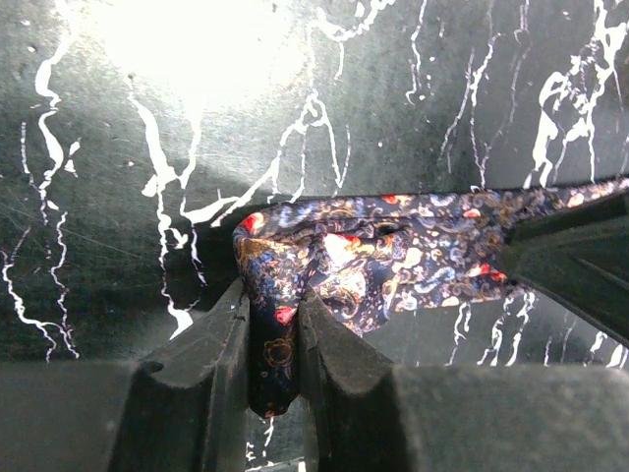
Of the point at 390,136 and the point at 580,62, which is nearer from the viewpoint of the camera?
the point at 390,136

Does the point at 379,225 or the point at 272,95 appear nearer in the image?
the point at 272,95

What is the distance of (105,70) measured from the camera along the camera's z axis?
12.9cm

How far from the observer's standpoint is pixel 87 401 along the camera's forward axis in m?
0.030

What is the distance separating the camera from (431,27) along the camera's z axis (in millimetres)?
188

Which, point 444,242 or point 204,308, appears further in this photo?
point 444,242

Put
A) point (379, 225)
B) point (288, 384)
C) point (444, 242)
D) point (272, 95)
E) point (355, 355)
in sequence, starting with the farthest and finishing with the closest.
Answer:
1. point (444, 242)
2. point (379, 225)
3. point (272, 95)
4. point (288, 384)
5. point (355, 355)

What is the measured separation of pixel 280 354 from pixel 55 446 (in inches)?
3.86

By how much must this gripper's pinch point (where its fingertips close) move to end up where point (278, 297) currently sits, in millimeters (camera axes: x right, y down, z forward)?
(4, -1, -26)

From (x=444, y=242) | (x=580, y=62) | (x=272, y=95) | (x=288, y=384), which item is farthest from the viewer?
(x=580, y=62)

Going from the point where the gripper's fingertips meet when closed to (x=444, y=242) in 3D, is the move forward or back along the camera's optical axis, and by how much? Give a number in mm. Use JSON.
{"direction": "forward", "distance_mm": 61}

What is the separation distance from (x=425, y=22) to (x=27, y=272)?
183 mm

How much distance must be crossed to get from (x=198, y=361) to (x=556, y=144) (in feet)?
0.822

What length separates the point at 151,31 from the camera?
13.3cm

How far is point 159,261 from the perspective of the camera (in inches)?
6.07

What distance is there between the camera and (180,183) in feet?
0.493

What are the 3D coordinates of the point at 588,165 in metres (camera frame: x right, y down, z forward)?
(0.169, -0.043, 0.275)

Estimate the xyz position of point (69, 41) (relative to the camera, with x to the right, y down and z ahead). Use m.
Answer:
(-0.074, -0.059, 0.122)

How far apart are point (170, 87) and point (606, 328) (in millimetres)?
207

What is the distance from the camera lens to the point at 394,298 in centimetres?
19.2

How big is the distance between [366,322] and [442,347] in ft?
0.319

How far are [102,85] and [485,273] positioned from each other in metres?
0.196

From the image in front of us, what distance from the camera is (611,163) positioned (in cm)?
28.8

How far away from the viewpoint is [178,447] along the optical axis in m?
0.047

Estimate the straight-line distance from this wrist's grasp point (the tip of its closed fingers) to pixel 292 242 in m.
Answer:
0.018

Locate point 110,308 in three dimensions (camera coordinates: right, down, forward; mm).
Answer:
(-75, 26, 150)

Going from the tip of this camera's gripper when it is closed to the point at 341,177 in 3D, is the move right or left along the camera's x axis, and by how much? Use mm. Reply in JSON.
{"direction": "right", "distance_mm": 26}
